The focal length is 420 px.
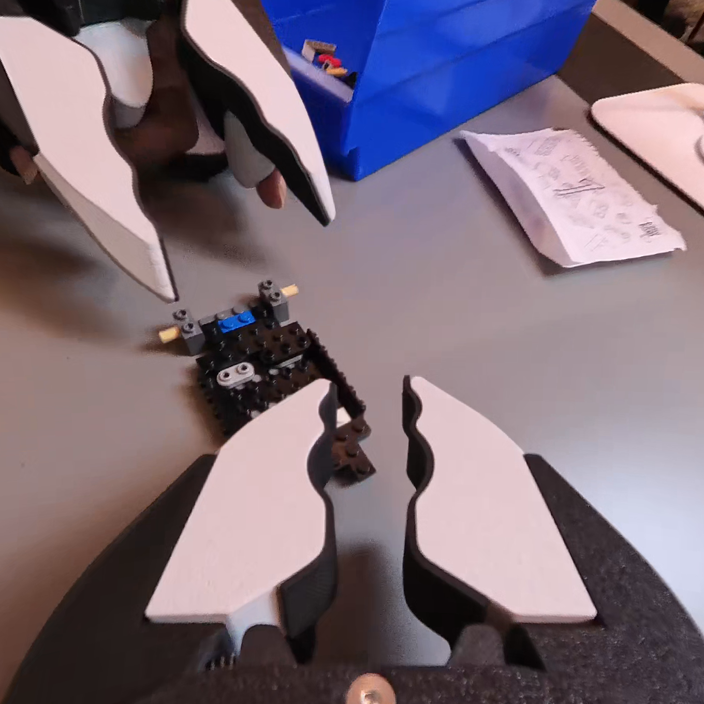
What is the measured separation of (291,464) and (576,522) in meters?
0.058

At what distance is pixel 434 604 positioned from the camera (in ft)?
0.214

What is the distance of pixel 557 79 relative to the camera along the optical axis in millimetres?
394

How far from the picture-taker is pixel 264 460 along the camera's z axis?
9.1 centimetres

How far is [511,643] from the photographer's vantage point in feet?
0.186

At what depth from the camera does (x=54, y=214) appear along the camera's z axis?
0.236 meters

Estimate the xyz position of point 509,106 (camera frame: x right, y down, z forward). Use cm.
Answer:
(12.7, -19.0, 35.6)

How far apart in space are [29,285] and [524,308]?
244 mm

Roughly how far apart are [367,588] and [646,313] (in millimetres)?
215

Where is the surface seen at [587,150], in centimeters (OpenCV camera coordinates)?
(17.1, -14.1, 31.7)

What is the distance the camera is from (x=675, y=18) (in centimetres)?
230.5

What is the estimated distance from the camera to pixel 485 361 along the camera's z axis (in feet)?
0.668

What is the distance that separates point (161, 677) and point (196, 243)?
21.4 cm

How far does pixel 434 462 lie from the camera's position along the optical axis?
8.9 cm

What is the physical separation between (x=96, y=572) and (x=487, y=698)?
0.206 ft

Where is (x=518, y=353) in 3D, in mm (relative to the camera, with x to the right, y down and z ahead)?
(85, 2, 208)

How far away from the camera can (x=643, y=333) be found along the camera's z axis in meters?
0.224
